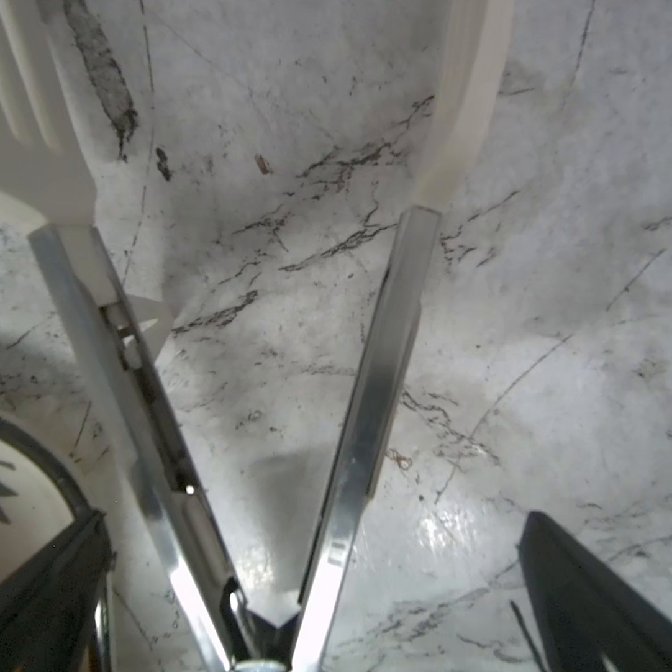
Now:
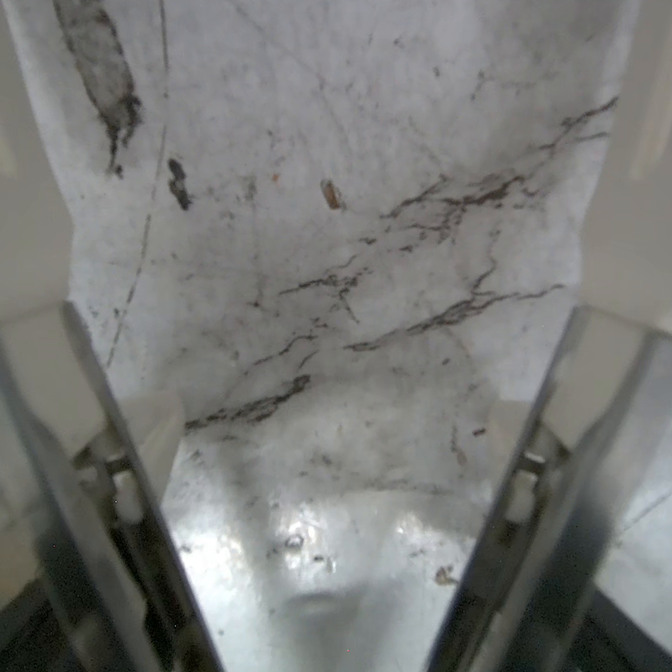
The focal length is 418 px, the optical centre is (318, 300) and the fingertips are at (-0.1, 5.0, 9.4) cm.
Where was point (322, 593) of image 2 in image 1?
[277, 457]
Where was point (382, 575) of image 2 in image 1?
[320, 441]
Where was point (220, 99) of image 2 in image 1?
[187, 107]
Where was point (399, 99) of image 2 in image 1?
[301, 98]
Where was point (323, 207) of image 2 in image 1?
[257, 173]
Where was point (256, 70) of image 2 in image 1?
[209, 87]
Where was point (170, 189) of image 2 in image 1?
[158, 168]
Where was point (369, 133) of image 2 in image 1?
[284, 122]
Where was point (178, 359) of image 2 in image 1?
[167, 283]
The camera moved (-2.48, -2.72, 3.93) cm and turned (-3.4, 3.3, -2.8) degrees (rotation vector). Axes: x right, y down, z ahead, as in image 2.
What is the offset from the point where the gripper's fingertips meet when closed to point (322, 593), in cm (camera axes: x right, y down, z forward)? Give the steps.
In image 1: (277, 457)
Lens distortion: small
Without the rotation = (277, 457) rotated by (3.4, -3.3, 2.8) degrees = (247, 428)
Parallax in y = 428 - 593 = -165 px
Pixels from centre = 428 - 300 = 128 px
Depth = (focal length * move down - pixels from centre * move ahead) / parallax = (418 * (-2.72) - 128 * 3.93) / (-165) = (-1136.96 - 503.04) / (-165) = -1640 / (-165) = 9.9 cm
Right of the camera ~ 0.1 cm
Down from the camera ~ 6.6 cm
From the fingertips = (right, down, depth) - fingertips = (0.1, 6.6, 9.9) - (-0.1, 5.0, 9.4) = (0.2, 1.6, 0.5) cm
Between the fingers? maybe
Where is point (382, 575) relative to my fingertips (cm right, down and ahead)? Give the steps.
In image 1: (320, 441)
Lens distortion: small
Without the rotation = (320, 441) rotated by (3.4, -3.3, 2.8) degrees = (290, 413)
Parallax in y = 413 - 575 = -162 px
Pixels from centre = 413 - 300 = 113 px
Depth = (focal length * move down - pixels from centre * move ahead) / parallax = (418 * (-2.72) - 113 * 3.93) / (-162) = (-1136.96 - 444.09) / (-162) = -1581.05 / (-162) = 9.8 cm
Right of the camera ~ 1.5 cm
Down from the camera ~ 6.0 cm
From the fingertips = (right, down, depth) - fingertips = (1.5, 6.0, 9.8) - (-0.1, 5.0, 9.4) = (1.6, 1.0, 0.4) cm
Between the fingers? maybe
